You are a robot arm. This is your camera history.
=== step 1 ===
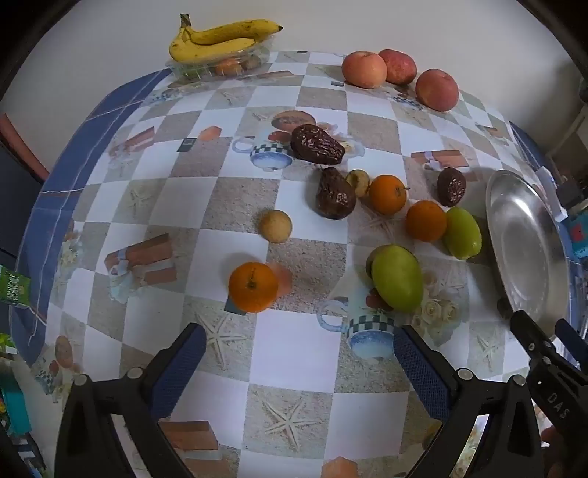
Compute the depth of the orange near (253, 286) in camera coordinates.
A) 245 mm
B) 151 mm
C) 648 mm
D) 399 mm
B) 151 mm
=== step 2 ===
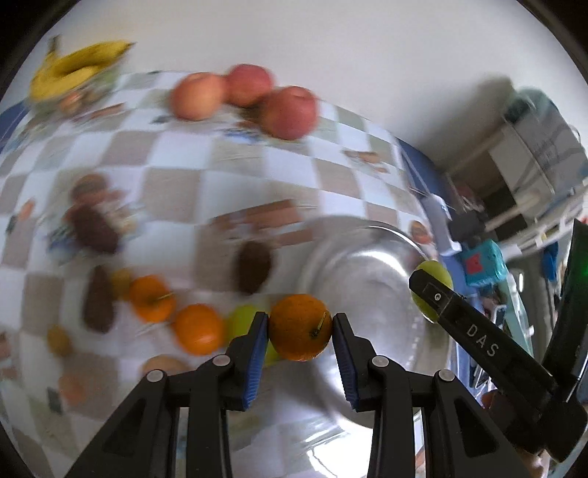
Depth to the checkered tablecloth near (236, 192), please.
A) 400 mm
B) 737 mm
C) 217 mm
C) 217 mm
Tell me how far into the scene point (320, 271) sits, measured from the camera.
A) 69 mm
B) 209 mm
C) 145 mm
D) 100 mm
B) 209 mm
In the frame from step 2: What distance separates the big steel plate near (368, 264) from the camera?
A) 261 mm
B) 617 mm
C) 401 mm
A) 261 mm
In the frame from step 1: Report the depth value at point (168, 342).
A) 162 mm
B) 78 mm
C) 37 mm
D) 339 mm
A) 162 mm
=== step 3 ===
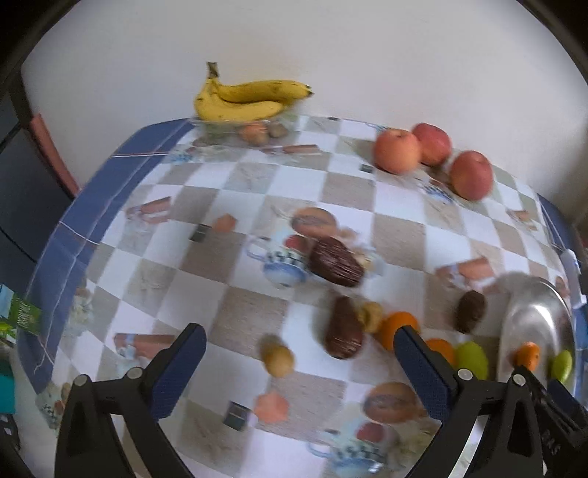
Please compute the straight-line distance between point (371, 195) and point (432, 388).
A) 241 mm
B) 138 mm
A) 241 mm
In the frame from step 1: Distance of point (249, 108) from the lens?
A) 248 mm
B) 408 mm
A) 248 mm
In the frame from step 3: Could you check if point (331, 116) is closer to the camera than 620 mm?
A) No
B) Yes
B) Yes
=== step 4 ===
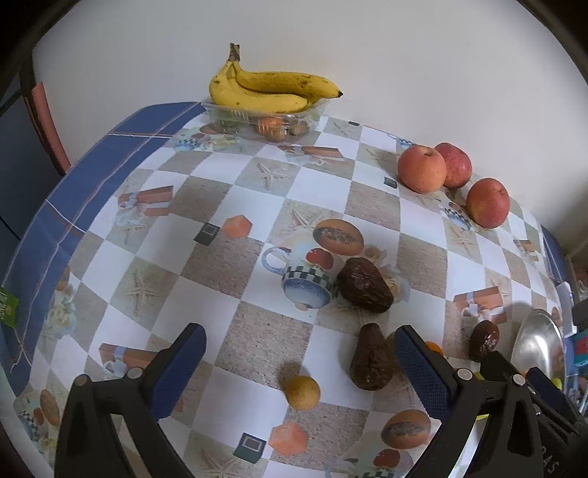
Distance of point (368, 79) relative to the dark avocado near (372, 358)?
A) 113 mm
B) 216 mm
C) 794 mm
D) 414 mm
D) 414 mm
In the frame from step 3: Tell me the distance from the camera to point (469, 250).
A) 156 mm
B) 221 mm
B) 221 mm
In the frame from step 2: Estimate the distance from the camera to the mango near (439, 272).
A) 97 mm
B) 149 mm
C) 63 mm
B) 149 mm
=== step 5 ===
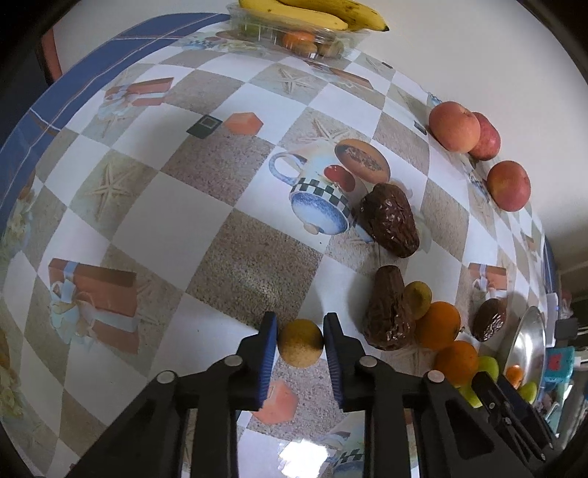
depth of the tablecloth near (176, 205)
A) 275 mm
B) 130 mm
B) 130 mm
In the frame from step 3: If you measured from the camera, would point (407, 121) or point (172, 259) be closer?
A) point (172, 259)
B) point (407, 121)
A) point (172, 259)
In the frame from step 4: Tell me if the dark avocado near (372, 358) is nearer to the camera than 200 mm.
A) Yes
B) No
A) Yes
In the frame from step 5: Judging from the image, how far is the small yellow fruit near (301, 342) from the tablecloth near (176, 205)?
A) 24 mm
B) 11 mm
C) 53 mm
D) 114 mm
D) 114 mm
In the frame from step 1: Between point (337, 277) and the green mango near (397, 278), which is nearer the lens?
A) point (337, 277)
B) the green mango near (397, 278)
B) the green mango near (397, 278)
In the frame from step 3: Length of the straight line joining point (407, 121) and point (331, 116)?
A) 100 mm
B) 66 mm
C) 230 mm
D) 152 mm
D) 152 mm
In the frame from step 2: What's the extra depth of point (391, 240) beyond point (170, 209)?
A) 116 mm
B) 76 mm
B) 76 mm
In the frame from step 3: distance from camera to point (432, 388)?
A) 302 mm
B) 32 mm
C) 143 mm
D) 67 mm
D) 67 mm
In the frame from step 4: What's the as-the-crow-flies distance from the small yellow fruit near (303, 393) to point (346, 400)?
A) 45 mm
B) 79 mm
A) 45 mm
